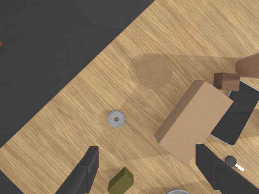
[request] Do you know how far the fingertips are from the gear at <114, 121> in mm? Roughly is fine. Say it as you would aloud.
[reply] Two hundred seventy-six millimetres
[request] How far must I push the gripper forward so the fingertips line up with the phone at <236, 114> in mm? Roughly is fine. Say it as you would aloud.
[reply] Two hundred sixty-nine millimetres
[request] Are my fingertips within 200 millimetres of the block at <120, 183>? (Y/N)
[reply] N
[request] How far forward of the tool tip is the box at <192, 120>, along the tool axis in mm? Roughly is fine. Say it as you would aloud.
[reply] Two hundred nineteen millimetres
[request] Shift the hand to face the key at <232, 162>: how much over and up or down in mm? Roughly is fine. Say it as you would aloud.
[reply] Two hundred thirty-five millimetres right, one hundred fifty-five millimetres down
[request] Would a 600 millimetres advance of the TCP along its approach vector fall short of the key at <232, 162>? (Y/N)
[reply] N
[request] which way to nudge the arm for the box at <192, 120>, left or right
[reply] Right
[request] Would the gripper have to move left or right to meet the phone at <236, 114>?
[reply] Right
